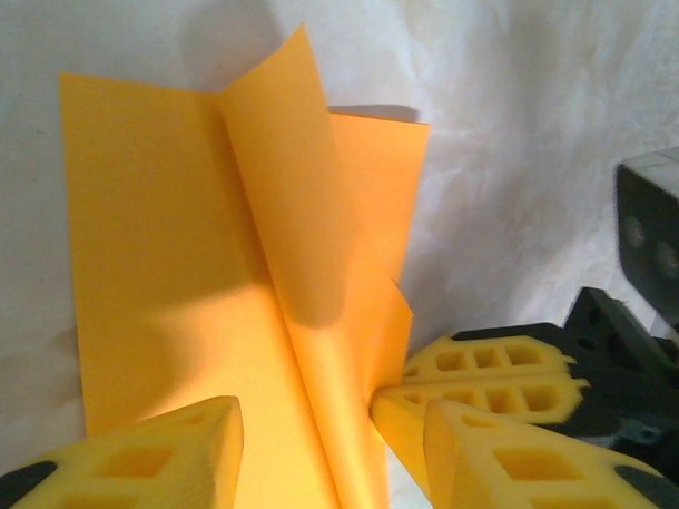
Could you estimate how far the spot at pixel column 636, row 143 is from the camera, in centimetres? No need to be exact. Approximately 29 centimetres.
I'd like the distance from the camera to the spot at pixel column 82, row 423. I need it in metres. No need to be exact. I'd say 0.09 metres.
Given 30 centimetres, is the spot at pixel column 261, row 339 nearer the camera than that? yes
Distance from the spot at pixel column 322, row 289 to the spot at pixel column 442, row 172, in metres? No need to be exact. About 0.07 metres, straight-line.
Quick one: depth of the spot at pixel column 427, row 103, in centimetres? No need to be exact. Depth: 13 centimetres.
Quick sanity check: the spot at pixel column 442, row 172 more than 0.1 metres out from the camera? yes
